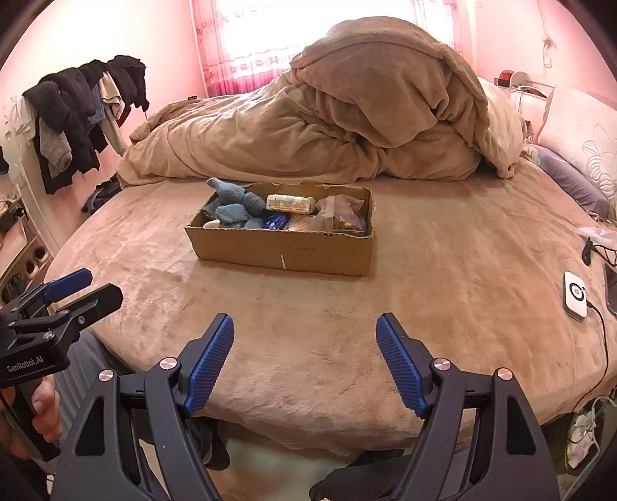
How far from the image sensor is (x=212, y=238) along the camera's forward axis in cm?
30.3

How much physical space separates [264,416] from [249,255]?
0.20 m

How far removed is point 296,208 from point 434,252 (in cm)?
21.5

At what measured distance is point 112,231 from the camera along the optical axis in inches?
18.56

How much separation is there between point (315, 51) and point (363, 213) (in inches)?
12.96

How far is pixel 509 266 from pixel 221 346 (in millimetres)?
403

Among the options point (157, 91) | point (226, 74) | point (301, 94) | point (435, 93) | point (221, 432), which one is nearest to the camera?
point (435, 93)

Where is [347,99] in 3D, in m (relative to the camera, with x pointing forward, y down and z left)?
(0.383, -0.295, -0.081)

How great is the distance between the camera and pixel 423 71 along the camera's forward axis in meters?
0.28

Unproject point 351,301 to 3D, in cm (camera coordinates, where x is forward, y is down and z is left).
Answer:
(27.4, 5.8, -5.6)

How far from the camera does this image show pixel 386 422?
7.09 inches

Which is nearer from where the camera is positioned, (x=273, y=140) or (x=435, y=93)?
(x=435, y=93)

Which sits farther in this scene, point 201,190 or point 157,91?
point 157,91

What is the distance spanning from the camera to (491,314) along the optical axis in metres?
0.22

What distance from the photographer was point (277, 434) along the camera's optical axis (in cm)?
23.0

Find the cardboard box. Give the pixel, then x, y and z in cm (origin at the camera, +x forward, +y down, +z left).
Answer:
(285, 254), at (29.8, 0.2, 2.4)

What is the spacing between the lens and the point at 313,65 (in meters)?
0.36

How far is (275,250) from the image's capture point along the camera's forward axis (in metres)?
0.30
